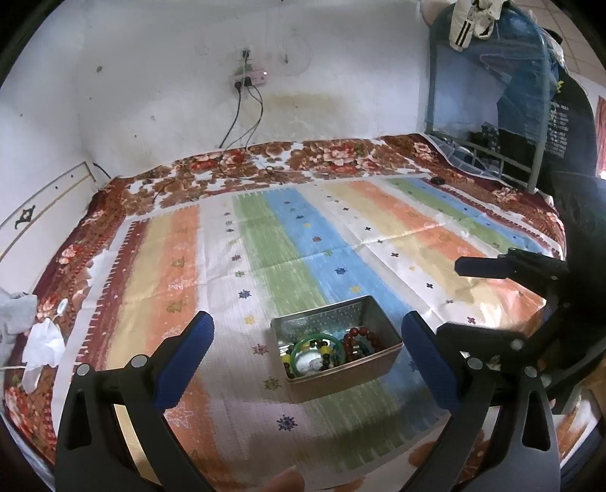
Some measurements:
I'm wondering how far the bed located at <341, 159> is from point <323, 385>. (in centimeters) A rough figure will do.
Approximately 104 cm.
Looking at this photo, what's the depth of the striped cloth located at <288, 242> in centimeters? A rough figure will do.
The depth is 53 cm.
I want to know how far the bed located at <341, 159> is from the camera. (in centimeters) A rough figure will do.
107 cm or so.
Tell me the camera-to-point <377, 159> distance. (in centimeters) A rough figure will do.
I'd estimate 112 cm.
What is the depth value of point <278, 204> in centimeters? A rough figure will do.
Close to 70 cm.
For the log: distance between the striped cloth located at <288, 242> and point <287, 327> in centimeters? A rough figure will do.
It's about 27 cm.
